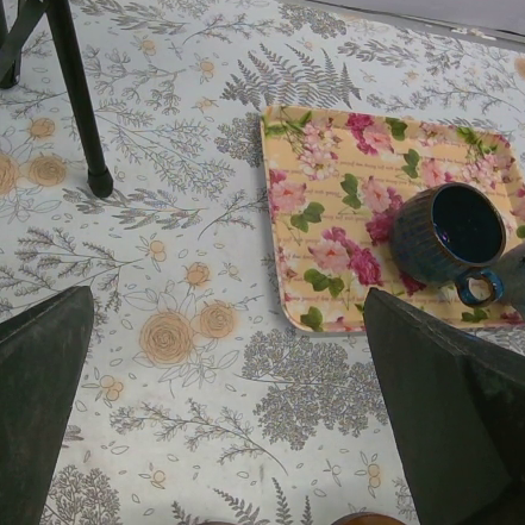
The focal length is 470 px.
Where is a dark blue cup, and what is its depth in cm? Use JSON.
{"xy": [439, 242], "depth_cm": 36.4}
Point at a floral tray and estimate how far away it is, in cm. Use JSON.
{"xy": [342, 168], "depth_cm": 44.5}
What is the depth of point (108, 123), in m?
0.396
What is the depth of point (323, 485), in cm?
33.9
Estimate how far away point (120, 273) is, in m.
0.353
